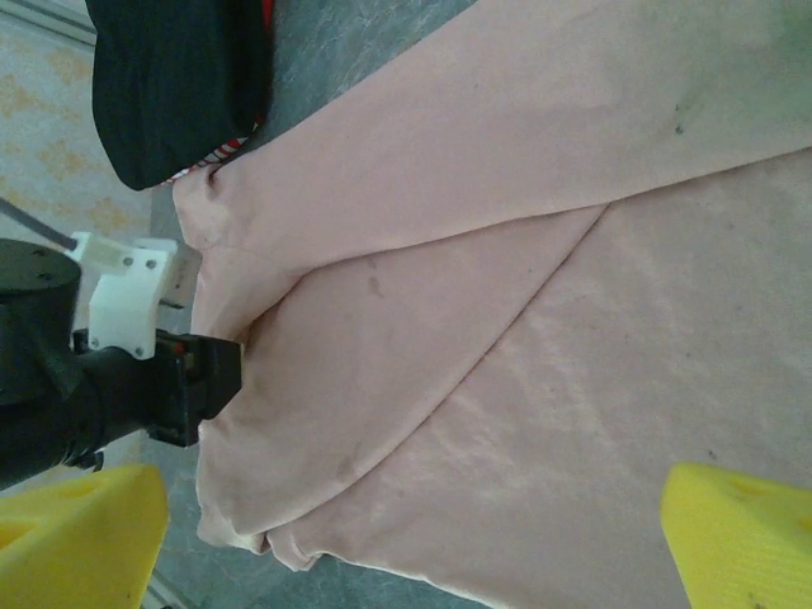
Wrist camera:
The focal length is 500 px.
### Compared with the jaws, is the cloth at (477, 279) on the left or the right?
Right

### The cloth at (477, 279): still ahead of the fingertips after they advance 3 inches in the direction they face? Return a boolean.
True

